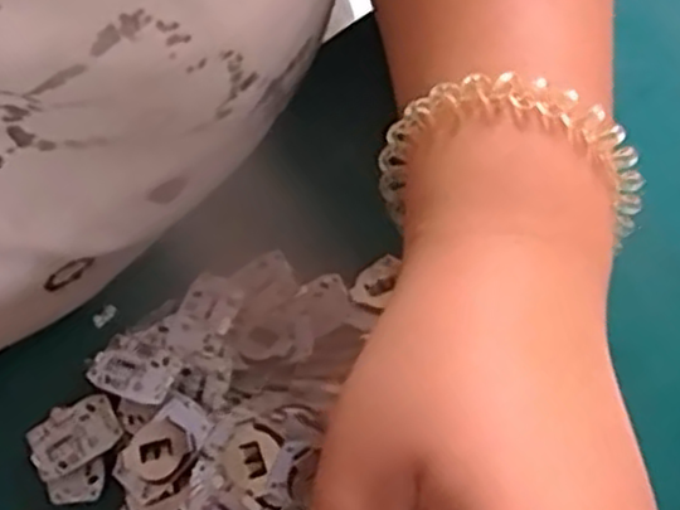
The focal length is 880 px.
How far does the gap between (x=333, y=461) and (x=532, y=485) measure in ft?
0.143

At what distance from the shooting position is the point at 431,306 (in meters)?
0.197

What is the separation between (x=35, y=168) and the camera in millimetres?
245

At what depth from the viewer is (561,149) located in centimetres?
21.7

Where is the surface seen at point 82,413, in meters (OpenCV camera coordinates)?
(-0.080, 0.050, 0.291)

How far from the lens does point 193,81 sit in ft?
0.762

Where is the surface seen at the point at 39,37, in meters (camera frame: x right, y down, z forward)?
(-0.064, -0.048, 0.201)

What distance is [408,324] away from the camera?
0.197 meters

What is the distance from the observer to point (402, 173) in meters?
0.239

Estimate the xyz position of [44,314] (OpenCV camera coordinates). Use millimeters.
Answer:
(-91, 19, 291)

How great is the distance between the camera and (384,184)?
244 mm

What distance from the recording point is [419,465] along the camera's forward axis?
178mm

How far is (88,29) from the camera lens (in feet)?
0.672

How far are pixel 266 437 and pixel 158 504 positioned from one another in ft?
0.149
